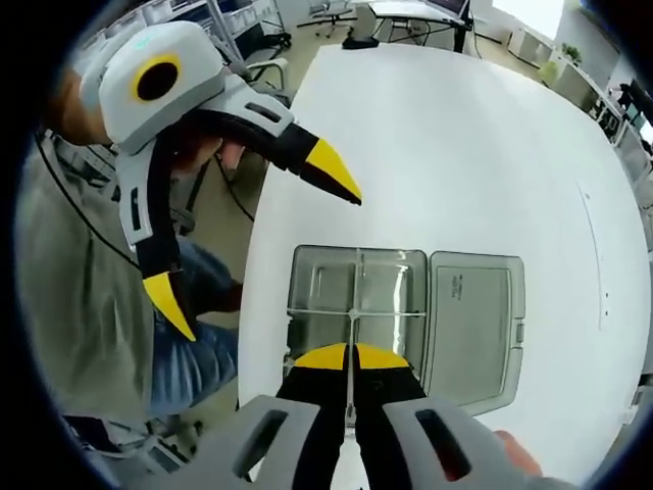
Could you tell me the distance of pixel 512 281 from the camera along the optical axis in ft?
0.587

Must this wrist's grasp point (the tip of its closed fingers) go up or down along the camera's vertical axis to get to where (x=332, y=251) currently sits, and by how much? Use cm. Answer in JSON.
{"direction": "up", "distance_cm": 5.3}

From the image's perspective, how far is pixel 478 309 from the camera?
7.18 inches

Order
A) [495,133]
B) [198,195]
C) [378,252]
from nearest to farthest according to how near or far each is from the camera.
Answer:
[378,252], [495,133], [198,195]

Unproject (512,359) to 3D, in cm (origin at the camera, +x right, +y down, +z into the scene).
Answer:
(18.0, 11.8, 15.2)

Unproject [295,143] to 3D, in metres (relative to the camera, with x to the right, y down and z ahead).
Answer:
(-0.029, -0.064, 0.118)

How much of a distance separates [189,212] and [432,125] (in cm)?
140.5

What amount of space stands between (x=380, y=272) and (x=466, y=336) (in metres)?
0.116

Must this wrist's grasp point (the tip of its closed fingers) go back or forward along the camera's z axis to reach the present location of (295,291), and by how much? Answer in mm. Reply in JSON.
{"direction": "forward", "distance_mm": 56}

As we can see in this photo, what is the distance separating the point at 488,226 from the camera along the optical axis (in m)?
0.220

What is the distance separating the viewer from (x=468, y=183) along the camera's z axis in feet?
0.784

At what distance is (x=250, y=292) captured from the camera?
0.762 ft

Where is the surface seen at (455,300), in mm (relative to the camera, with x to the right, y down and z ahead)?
(109, 50, 184)

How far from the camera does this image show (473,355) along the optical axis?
0.173 meters

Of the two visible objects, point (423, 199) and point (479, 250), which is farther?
point (423, 199)

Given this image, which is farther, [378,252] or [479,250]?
[479,250]

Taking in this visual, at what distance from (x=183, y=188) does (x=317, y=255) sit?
4.761 feet

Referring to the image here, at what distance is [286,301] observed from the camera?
0.224m

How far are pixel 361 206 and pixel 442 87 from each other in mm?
333

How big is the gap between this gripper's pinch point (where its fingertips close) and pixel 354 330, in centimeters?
8.4

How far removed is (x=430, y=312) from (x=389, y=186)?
155mm

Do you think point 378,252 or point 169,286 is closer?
point 169,286

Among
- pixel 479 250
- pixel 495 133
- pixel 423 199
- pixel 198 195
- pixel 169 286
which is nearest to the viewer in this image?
pixel 169 286

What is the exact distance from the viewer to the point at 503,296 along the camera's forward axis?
182 millimetres

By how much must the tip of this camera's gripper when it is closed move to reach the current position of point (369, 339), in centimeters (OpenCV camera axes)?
(1.6, 3.6, 7.5)

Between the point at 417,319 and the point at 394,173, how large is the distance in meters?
0.175

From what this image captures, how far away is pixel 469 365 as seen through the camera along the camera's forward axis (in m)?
0.170
